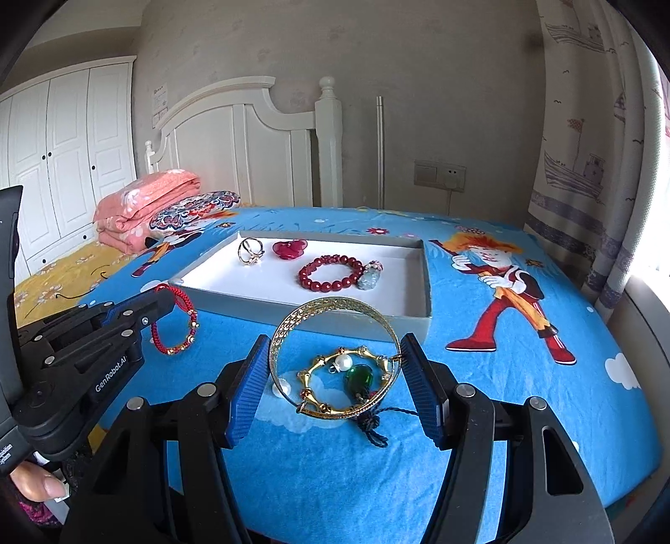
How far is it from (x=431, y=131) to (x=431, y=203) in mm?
249

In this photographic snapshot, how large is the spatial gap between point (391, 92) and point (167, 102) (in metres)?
1.478

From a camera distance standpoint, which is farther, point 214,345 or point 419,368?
point 214,345

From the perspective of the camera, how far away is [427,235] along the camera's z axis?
1.444 ft

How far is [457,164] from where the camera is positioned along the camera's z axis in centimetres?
71.0

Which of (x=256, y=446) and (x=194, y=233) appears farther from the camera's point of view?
(x=194, y=233)

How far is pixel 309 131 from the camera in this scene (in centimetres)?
83.6

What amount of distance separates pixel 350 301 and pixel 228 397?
0.073m

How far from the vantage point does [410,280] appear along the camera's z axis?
303mm

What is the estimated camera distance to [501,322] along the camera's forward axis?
230 mm

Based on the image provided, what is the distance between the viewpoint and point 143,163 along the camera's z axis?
150.4cm

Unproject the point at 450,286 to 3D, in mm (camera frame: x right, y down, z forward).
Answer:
(138, 11, 294)

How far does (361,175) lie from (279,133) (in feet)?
1.212

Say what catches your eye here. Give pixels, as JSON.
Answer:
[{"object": "gold bamboo-style bracelet", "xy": [335, 389]}, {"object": "red cord bracelet", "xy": [176, 320]}, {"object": "thin gold bangle", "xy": [331, 310]}]

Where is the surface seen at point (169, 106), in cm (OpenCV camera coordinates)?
(-109.3, -111.0, 114.0)

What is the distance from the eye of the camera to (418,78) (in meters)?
0.622

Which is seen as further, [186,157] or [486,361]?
[186,157]

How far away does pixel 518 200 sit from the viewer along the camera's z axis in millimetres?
661
